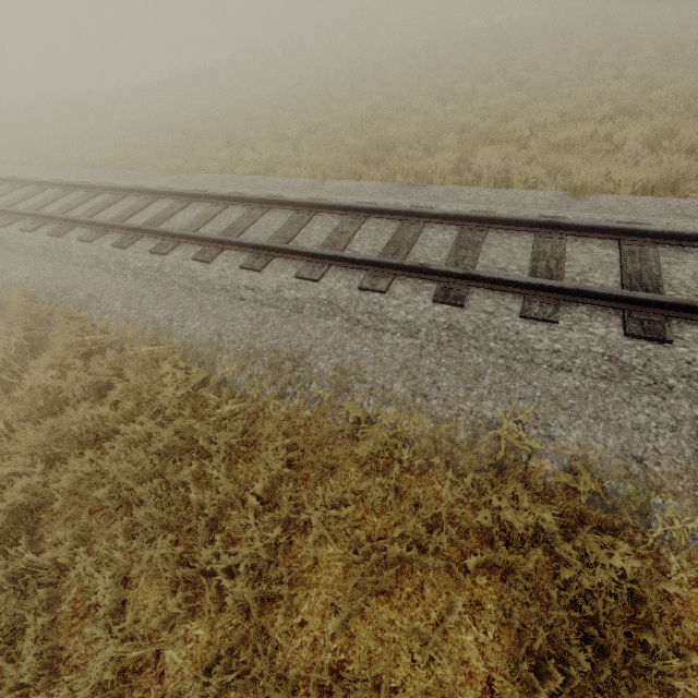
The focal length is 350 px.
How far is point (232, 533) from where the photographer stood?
12.0 ft

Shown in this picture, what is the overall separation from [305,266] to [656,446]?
475 cm

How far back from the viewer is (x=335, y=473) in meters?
3.95

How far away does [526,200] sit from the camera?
6.45 m

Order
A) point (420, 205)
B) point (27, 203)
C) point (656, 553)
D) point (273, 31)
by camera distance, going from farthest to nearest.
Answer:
point (273, 31)
point (27, 203)
point (420, 205)
point (656, 553)

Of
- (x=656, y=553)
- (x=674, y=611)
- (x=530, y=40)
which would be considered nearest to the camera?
(x=674, y=611)

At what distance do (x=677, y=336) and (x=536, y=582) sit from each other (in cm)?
304

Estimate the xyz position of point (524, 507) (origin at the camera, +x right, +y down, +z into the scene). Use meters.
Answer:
(1.54, 1.39, 3.07)

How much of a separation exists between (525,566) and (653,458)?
162cm

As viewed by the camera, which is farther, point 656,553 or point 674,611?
point 656,553

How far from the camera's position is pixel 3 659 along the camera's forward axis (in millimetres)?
3018

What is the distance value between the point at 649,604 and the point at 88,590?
4.72 m

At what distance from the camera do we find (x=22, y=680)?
2.91m

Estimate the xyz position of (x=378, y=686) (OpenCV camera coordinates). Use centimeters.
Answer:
(24, 267, 276)

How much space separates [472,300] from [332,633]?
390cm

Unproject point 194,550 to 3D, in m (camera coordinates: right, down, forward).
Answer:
(-1.51, 1.98, 3.43)

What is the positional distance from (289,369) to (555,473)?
3.10 metres

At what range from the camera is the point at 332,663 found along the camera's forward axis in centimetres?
289

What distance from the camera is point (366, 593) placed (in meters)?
2.96

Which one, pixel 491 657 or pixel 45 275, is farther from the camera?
pixel 45 275

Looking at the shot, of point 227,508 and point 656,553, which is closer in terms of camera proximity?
point 656,553
